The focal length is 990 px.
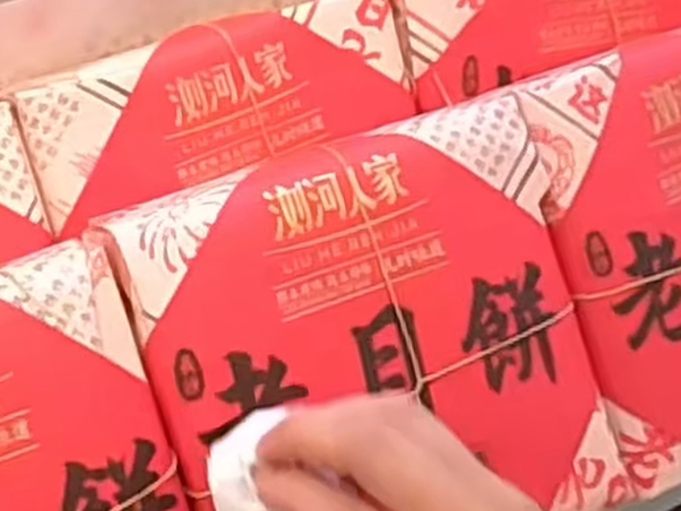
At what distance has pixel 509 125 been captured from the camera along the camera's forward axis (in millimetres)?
447

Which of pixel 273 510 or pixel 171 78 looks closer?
pixel 273 510

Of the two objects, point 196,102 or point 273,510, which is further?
point 196,102

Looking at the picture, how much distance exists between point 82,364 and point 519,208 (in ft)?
0.66

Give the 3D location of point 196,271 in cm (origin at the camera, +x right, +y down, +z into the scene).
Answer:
(-5.6, 0.6, 38.8)

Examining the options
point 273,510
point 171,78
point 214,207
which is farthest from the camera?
point 171,78

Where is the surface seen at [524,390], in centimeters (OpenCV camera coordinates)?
(7.6, 5.5, 44.8)

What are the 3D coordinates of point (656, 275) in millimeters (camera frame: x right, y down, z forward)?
(138, 7, 473)

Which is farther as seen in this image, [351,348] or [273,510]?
[351,348]

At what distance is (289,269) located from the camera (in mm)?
403

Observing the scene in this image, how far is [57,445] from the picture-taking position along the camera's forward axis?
36.5 centimetres

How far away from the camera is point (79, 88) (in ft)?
1.39

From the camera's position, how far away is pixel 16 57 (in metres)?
0.47

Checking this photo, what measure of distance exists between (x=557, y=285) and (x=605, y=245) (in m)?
0.03

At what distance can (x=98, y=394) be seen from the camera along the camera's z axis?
1.225 ft

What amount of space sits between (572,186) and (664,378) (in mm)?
95

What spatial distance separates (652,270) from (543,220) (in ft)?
0.18

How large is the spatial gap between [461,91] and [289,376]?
0.612 ft

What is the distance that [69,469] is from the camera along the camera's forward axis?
0.37m

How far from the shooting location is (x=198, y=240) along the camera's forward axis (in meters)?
0.39

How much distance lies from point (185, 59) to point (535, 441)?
22.4cm

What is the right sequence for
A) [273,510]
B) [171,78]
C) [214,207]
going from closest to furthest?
[273,510]
[214,207]
[171,78]

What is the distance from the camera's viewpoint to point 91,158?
429mm
